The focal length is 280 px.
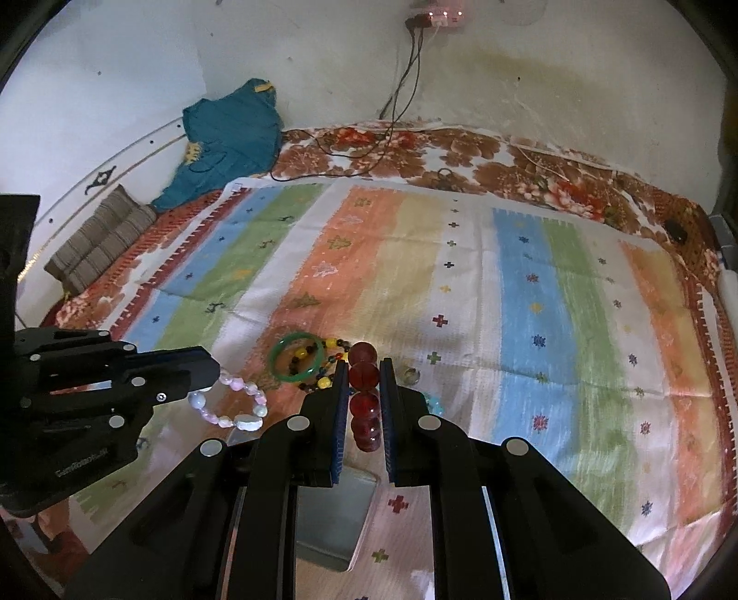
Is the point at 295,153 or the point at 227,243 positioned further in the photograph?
the point at 295,153

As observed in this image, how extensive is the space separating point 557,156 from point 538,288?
0.551 meters

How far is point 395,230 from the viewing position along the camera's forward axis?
506mm

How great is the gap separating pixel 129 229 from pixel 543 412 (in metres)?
1.009

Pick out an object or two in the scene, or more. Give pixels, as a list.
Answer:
- pale pink bracelet (231,404)

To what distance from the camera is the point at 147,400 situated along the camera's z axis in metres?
0.088

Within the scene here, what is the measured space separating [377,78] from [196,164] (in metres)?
0.643

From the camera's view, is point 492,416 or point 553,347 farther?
point 553,347

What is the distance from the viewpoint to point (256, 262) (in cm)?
47.5

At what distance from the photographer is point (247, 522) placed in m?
0.042

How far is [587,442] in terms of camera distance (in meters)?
0.229

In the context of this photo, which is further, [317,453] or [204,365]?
[204,365]

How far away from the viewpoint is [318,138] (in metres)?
0.821

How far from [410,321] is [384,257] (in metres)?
0.137

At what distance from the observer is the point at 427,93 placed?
0.690m

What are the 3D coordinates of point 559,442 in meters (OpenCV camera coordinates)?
(0.217, 0.159, 0.239)

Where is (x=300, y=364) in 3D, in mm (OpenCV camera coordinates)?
(-86, 78, 343)

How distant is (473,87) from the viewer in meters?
0.621
